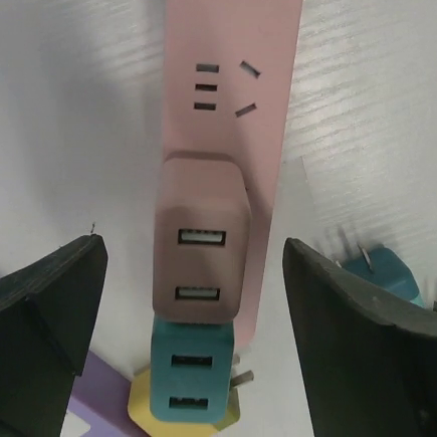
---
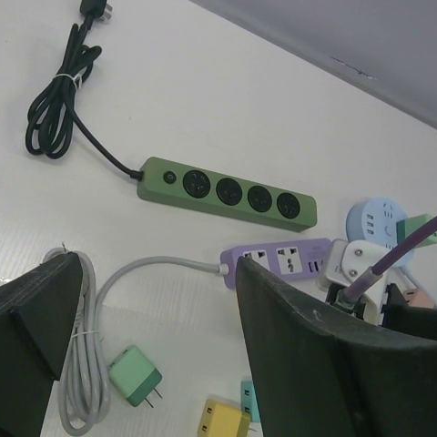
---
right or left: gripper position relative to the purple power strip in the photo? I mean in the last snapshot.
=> left
